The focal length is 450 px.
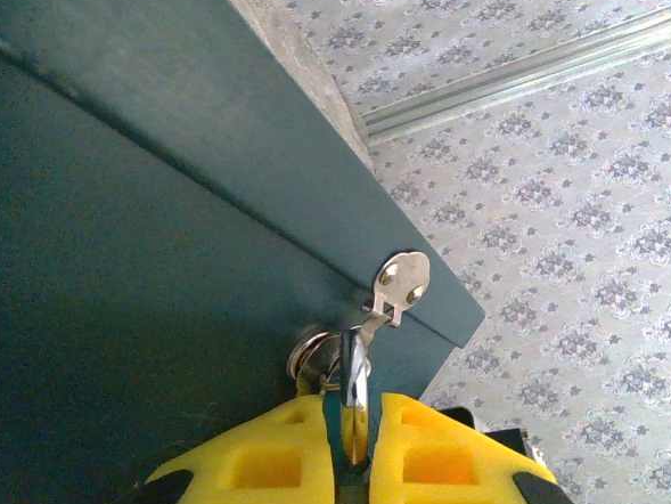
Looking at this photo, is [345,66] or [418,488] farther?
[345,66]

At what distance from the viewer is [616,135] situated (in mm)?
646

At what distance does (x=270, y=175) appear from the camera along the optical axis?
7.1cm

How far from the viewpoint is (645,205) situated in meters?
0.611

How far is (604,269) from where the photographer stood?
61.3cm

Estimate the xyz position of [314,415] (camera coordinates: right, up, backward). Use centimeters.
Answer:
(-0.4, -3.0, -8.1)

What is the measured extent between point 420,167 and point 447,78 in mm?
146

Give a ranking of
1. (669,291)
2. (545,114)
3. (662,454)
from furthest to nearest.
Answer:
(545,114)
(669,291)
(662,454)

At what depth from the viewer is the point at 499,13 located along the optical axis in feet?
1.966

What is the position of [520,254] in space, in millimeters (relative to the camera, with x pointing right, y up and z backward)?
(276, -4, -662)

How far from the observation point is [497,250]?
2.220 feet

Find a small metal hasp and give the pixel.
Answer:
[400,282]

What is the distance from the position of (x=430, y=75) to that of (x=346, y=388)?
2.325ft

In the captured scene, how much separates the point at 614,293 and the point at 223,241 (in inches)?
26.27

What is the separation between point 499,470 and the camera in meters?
0.064

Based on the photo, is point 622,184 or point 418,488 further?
point 622,184

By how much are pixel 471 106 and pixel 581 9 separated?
0.196m

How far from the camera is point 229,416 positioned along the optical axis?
9.2 centimetres
